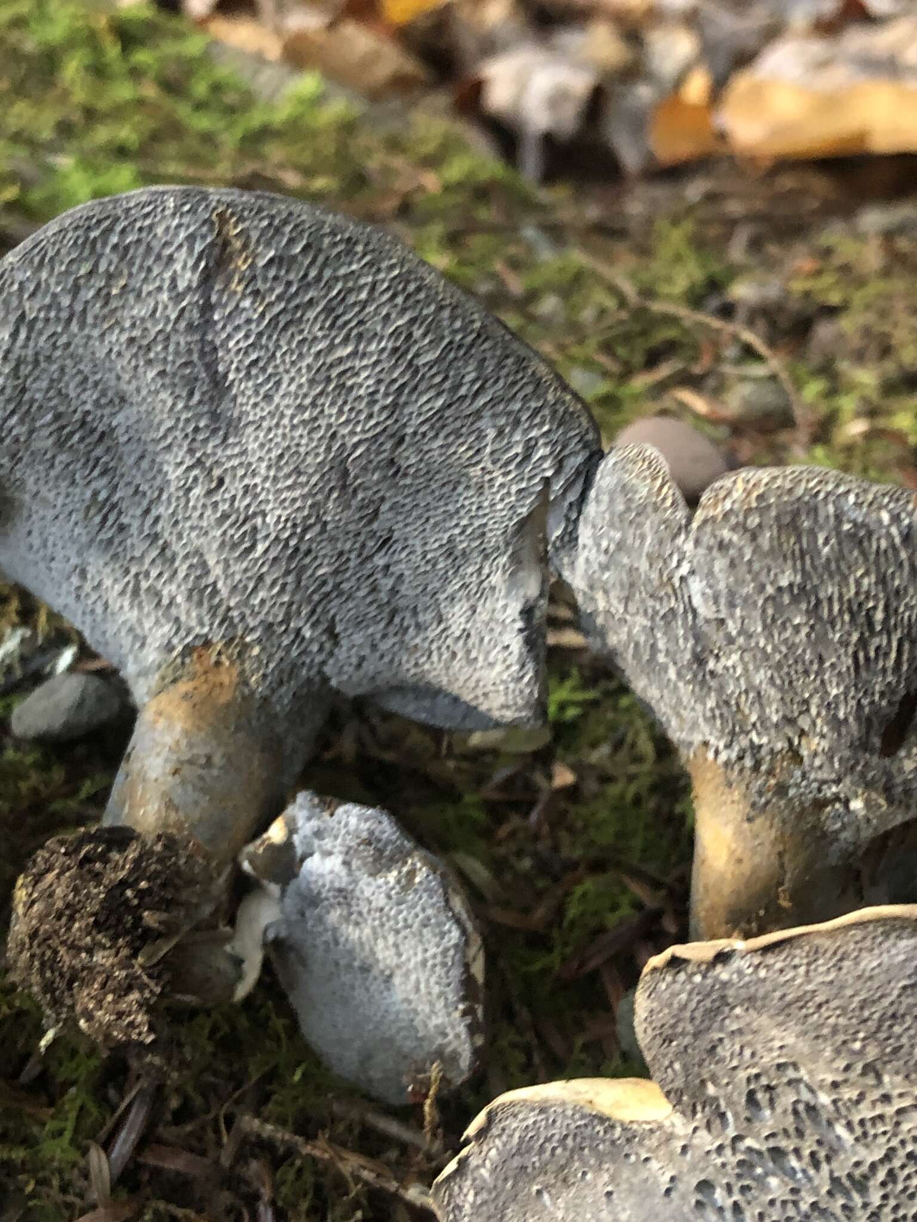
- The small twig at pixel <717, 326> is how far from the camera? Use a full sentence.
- Measured from the camera, the small twig at pixel <717, 326> is 243 millimetres away.
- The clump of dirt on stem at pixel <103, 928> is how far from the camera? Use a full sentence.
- Measured from the camera, the clump of dirt on stem at pixel <103, 928> is 163 millimetres away.
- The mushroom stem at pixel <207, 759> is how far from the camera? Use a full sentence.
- Measured from the camera, the mushroom stem at pixel <207, 759> is 178 millimetres away.
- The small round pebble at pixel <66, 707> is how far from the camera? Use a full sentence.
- Measured from the camera, the small round pebble at pixel <66, 707> is 197 millimetres away.
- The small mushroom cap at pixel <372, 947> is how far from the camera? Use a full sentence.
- Measured from the camera, the small mushroom cap at pixel <372, 947> is 171 millimetres away.
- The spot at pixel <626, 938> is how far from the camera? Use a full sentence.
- Measured from the camera, the spot at pixel <626, 938> is 188 millimetres away.
